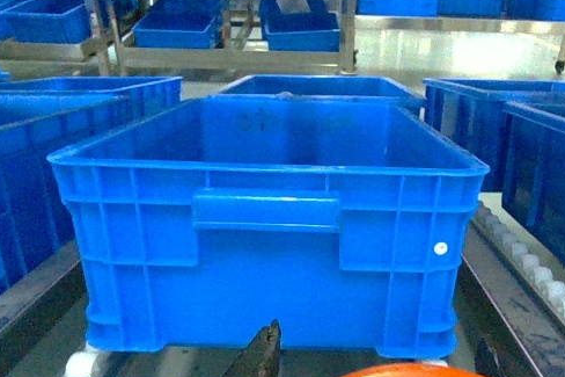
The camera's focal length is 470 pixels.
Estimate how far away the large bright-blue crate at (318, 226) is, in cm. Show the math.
True size ≈ 28.8 cm
Endpoints: (74, 220), (464, 230)
Size in pixels = √((464 - 74)² + (230 - 220)²) = 390 px
Distance from the camera = focal length × true size / size in pixels = 470 × 28.8 / 390 = 34.7 cm
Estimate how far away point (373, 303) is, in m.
0.370
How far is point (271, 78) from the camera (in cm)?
111.3
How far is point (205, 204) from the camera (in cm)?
31.8
